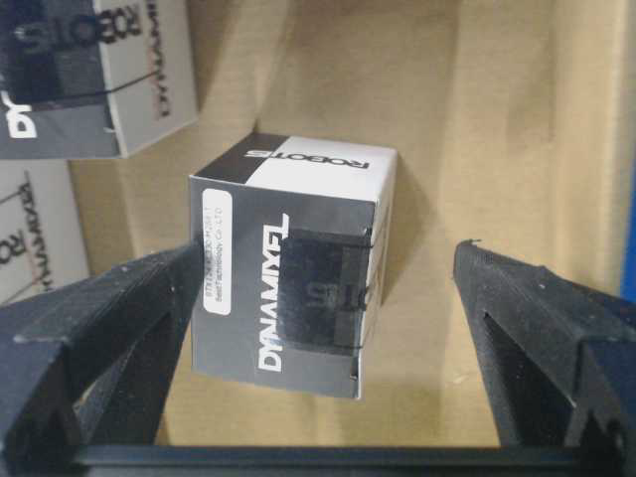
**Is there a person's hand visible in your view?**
No

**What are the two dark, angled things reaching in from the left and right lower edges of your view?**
Your gripper's fingers

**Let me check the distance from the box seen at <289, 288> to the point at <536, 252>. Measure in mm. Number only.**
90

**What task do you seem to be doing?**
Picking up a small box

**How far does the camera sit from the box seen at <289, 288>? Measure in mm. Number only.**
161

